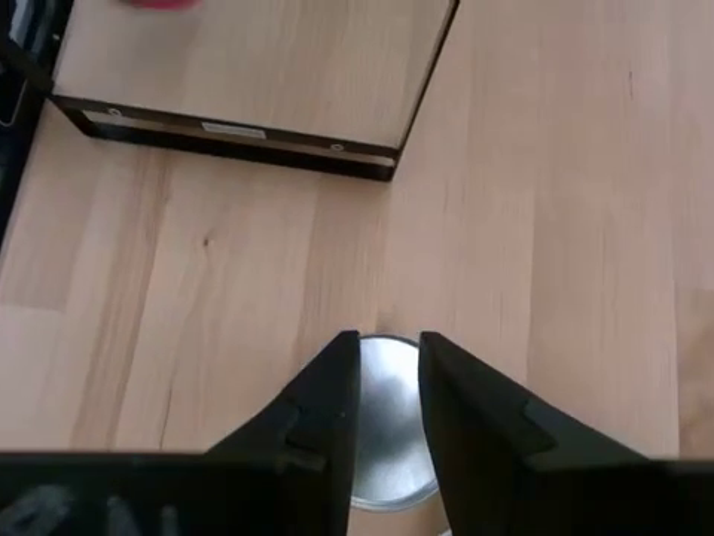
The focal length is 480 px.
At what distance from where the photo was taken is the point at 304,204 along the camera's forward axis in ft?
1.012

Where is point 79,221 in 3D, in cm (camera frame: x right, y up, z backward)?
(-17.2, 2.9, -29.6)

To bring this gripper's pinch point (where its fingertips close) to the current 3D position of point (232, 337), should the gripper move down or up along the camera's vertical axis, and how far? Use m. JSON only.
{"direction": "down", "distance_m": 0.023}

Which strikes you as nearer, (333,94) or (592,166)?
(333,94)

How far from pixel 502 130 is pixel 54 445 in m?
0.337

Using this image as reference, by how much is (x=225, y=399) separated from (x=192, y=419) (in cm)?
2.1

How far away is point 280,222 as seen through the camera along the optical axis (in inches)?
12.00

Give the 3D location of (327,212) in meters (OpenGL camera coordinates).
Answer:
(-0.019, 0.035, -0.309)

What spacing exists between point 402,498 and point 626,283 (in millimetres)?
214

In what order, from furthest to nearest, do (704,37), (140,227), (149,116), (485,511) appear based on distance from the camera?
1. (704,37)
2. (140,227)
3. (149,116)
4. (485,511)

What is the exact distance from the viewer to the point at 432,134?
32.5cm

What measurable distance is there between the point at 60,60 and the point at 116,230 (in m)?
0.100

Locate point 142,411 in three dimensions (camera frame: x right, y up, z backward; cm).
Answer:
(-12.4, -8.3, -27.5)

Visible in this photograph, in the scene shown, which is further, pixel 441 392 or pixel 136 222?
pixel 136 222

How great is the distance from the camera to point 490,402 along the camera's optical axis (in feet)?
0.229

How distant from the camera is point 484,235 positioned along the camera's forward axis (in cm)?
31.3

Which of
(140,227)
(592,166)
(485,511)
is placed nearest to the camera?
(485,511)

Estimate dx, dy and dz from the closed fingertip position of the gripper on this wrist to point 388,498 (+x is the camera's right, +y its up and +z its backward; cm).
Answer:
(0.5, -7.0, -7.8)

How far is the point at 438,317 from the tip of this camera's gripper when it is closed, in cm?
19.5

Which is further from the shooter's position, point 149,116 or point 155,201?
point 155,201

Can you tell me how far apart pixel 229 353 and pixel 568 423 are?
9.70 inches

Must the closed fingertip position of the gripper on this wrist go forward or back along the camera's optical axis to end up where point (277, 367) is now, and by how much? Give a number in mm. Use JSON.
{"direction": "forward", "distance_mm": 177}

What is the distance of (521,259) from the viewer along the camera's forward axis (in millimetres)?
311

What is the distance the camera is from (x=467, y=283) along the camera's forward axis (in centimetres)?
30.5

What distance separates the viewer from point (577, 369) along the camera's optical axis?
0.980 ft

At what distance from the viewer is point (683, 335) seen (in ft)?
1.011

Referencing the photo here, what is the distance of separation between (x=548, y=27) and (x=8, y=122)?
14.33 inches
